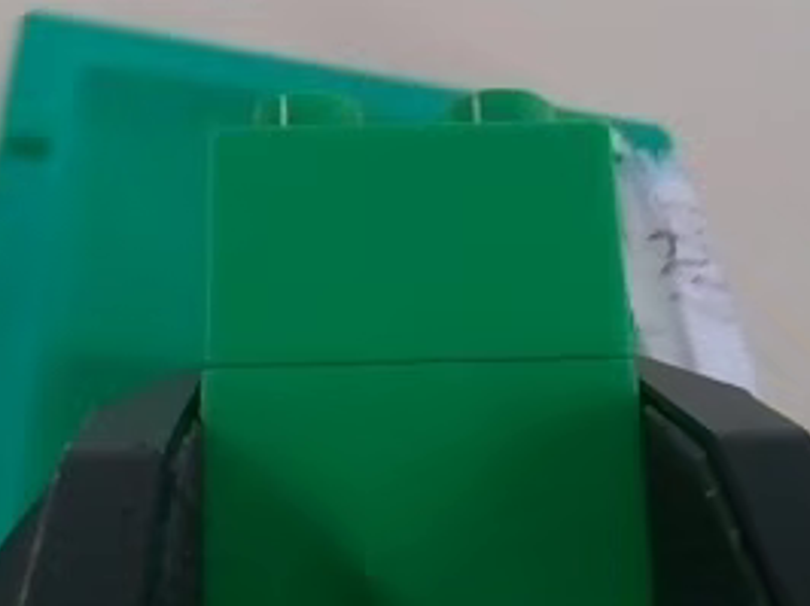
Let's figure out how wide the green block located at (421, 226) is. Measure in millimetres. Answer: 18 millimetres.
